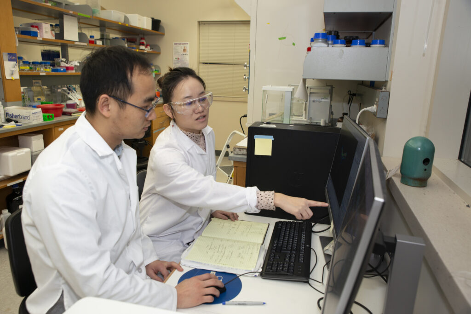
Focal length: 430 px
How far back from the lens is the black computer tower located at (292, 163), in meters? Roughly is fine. 1.86 meters.
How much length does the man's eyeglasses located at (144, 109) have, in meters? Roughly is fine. 0.15 meters.
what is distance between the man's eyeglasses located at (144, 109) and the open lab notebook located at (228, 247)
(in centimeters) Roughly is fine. 56 centimeters.
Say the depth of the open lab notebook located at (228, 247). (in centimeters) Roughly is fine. 151 centimeters.
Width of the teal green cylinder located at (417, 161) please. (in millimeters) 115 millimeters.
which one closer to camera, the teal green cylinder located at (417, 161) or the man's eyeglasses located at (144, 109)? The man's eyeglasses.
